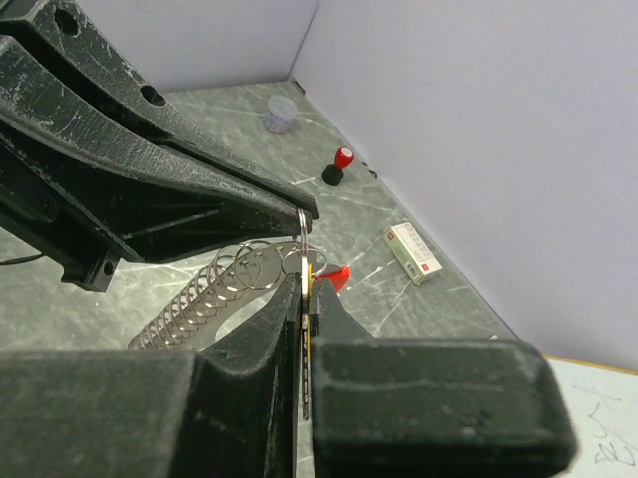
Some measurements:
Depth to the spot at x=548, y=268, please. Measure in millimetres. 685 millimeters
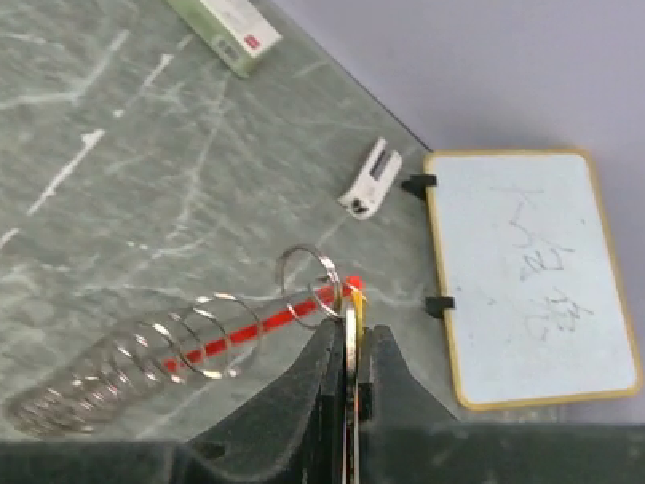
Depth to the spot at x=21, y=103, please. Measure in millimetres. 498 millimeters
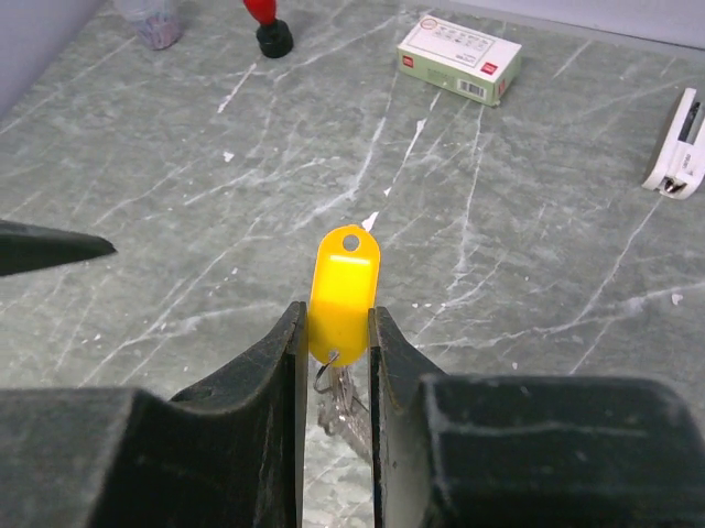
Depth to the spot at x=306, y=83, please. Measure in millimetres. 487 millimeters
